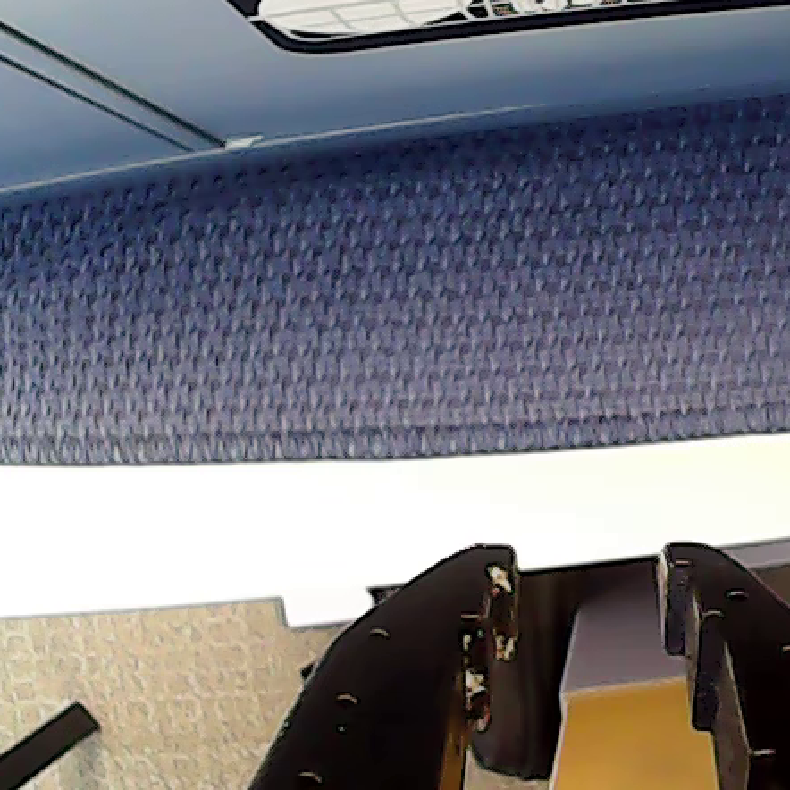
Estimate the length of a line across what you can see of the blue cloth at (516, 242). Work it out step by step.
Actual span ≈ 8.7 cm
Opposite edges: (509, 128), (530, 449)
Span in the image = √((530 - 509)² + (449 - 128)²) = 322 px
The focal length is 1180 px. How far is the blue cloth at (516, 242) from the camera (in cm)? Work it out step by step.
Depth = focal length × actual span / span in the image = 1180 × 8.7 / 322 = 31.9 cm
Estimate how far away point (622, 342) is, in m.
0.315
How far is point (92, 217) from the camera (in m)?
0.317
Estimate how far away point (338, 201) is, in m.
0.315
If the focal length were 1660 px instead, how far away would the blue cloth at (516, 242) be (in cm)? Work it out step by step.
Depth = focal length × actual span / span in the image = 1660 × 8.7 / 322 = 44.9 cm
